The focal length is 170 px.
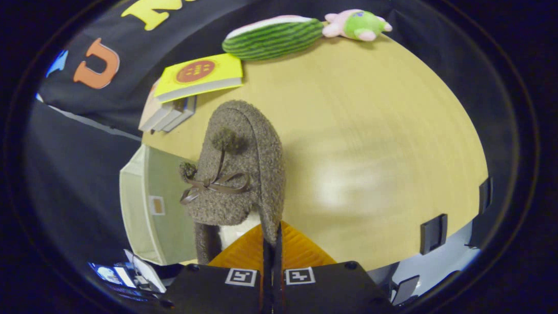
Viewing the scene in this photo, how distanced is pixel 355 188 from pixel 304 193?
86mm

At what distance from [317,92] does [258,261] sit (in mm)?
358

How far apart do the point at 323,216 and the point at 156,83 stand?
0.819 m

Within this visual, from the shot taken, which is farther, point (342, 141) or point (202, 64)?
point (202, 64)

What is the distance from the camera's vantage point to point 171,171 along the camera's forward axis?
28.1 cm

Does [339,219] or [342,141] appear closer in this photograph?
[339,219]

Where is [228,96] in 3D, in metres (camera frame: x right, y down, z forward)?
(-0.146, -0.204, 0.437)

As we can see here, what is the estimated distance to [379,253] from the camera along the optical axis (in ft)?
0.603

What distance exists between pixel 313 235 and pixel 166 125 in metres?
0.586

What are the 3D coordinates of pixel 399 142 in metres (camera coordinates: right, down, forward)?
(0.215, -0.028, 0.234)

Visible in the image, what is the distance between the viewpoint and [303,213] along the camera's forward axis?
261 millimetres

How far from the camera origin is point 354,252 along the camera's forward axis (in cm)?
20.3

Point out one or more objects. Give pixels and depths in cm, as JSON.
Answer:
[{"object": "pale fabric storage box", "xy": [145, 205], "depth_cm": 19.8}, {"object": "bench", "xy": [373, 139], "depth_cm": 25.7}, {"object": "brown fuzzy slipper", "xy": [237, 167], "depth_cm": 12.8}]

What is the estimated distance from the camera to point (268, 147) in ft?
0.434

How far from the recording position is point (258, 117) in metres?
0.143

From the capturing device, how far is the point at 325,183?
0.869 feet

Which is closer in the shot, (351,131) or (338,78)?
(351,131)

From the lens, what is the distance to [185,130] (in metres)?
0.473
